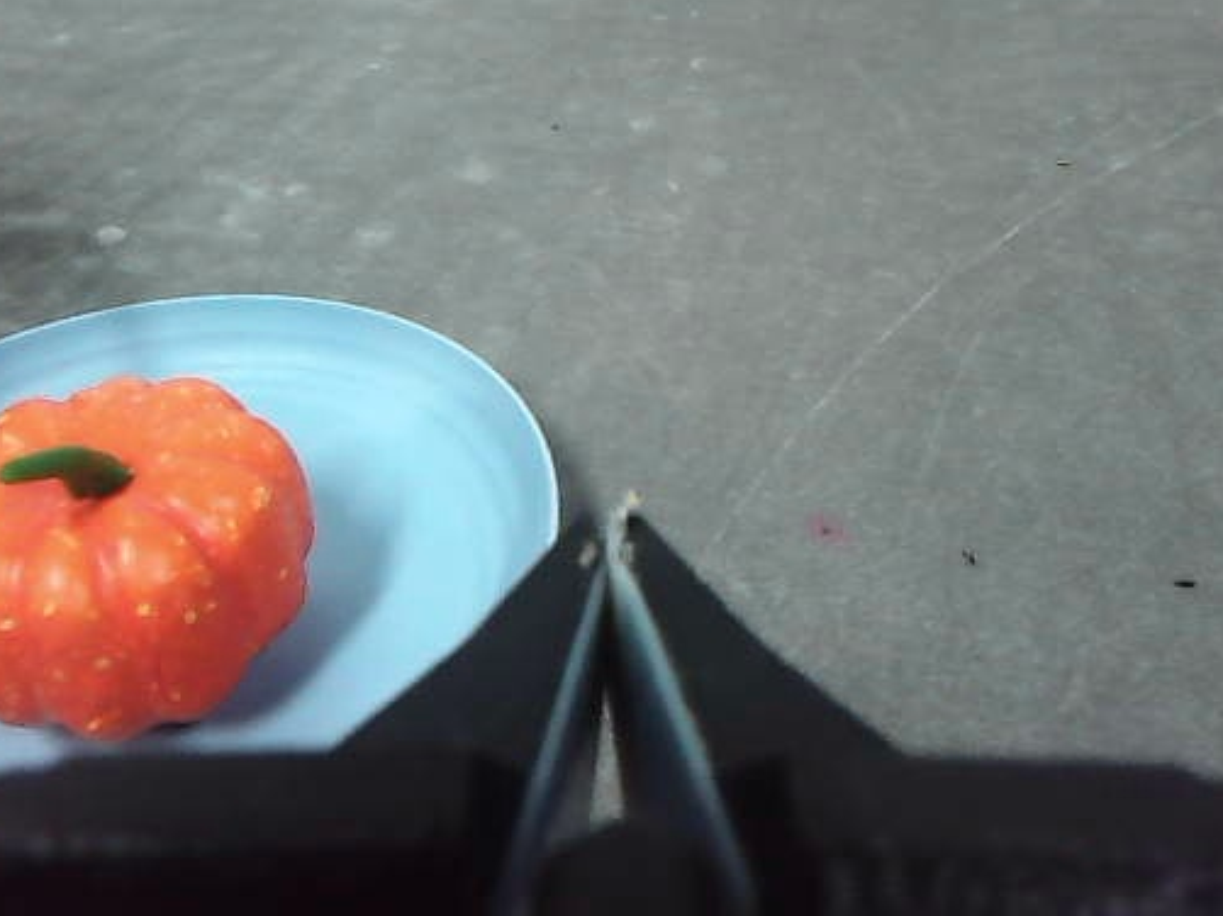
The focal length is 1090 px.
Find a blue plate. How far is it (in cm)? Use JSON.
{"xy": [425, 454], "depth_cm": 31.2}
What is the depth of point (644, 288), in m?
0.392
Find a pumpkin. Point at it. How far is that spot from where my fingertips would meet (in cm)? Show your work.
Where the fingertips would meet: at (608, 540), depth ≈ 13.4 cm
Pumpkin: at (105, 551), depth ≈ 21.7 cm
Ahead = object depth - fingertip depth = 21.7 - 13.4 = 8.3 cm
Right of the fingertips ≈ -9.9 cm
Down from the fingertips ≈ 1.8 cm
Total distance = sqrt(ahead^2 + right^2 + down^2) = sqrt(8.3^2 + (-9.9)^2 + 1.8^2) = 13.0 cm
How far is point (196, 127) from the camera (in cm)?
50.6
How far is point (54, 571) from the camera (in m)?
0.213
